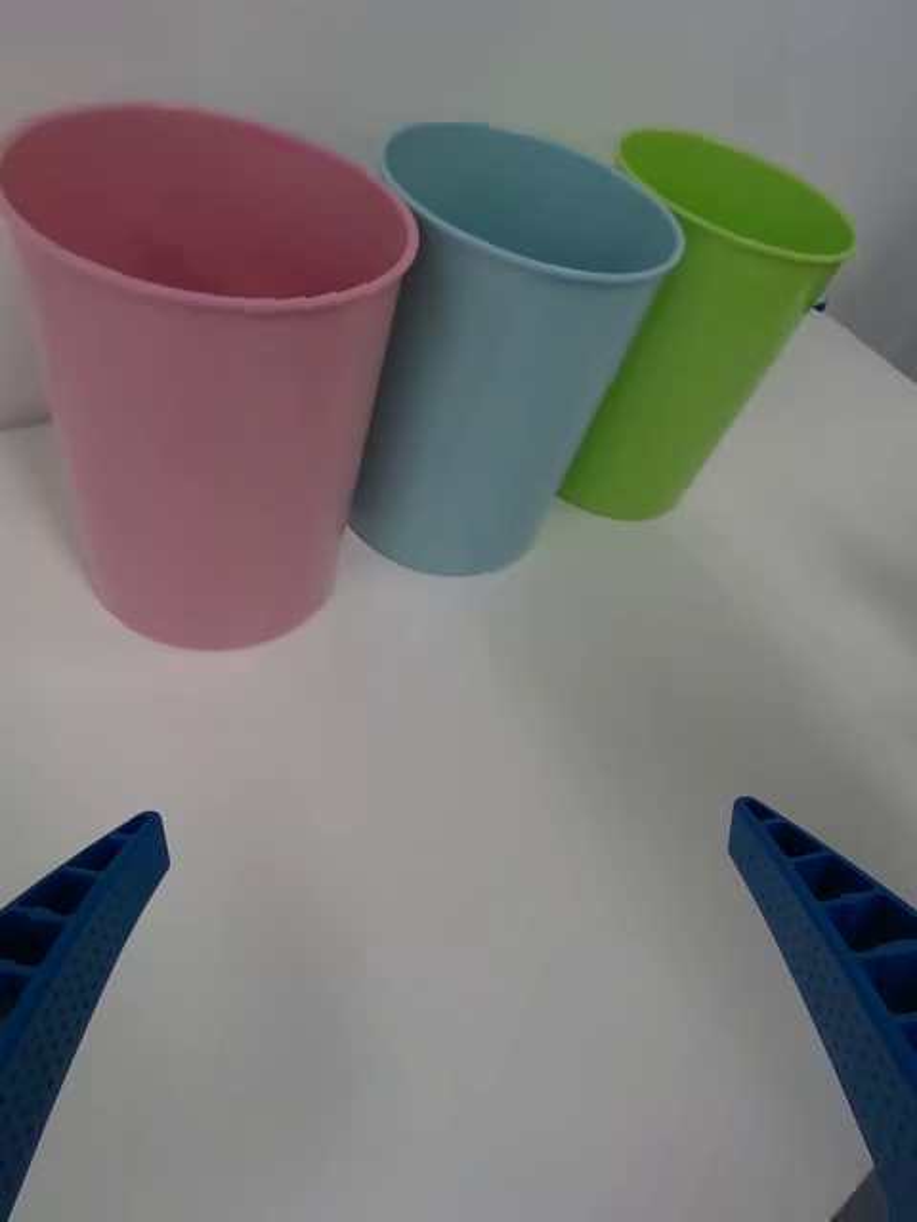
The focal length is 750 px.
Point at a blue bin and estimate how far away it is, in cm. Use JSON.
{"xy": [524, 287], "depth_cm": 34.0}
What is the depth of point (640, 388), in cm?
49.2
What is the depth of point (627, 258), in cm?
43.6
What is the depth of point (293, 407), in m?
0.304
